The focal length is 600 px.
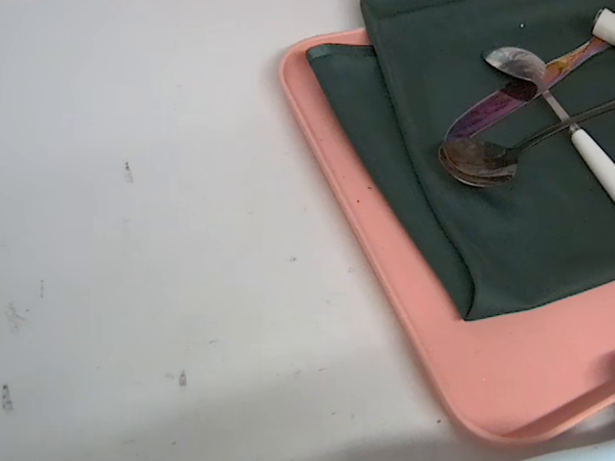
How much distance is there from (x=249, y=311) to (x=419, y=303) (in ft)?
0.257

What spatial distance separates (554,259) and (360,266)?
0.333 ft

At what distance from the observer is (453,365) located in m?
0.271

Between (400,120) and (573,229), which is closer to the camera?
(573,229)

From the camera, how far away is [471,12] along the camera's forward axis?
41.4 cm

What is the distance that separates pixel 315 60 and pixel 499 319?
18.1 centimetres

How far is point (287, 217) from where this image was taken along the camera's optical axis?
0.329m

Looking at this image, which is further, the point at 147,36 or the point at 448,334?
the point at 147,36

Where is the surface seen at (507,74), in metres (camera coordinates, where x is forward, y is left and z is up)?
(0.386, -0.133, 0.099)

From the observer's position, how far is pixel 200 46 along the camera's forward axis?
409 millimetres

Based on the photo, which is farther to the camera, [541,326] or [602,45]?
[602,45]

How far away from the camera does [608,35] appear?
0.396 meters

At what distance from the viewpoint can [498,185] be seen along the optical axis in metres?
0.326

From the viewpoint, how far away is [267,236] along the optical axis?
322mm

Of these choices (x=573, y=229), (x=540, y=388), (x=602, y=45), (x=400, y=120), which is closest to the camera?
(x=540, y=388)

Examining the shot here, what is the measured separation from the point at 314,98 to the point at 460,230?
0.404 feet

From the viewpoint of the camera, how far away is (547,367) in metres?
0.267

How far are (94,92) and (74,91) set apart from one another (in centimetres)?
1.0

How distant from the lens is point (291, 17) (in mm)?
430

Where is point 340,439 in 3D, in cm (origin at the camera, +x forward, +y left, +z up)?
(25.9, -1.6, -8.2)

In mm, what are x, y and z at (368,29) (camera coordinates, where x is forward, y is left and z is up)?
(393, -42, 120)

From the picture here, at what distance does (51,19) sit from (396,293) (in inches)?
10.63

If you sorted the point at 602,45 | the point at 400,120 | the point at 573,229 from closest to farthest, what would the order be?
the point at 573,229 < the point at 400,120 < the point at 602,45
